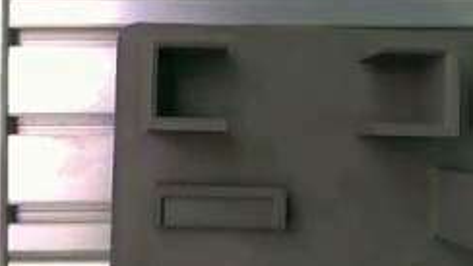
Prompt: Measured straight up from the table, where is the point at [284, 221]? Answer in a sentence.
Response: Its height is 19 mm.

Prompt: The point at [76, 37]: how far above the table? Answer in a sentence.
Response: It's 0 mm up.

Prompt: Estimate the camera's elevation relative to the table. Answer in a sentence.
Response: The camera is at 351 mm.

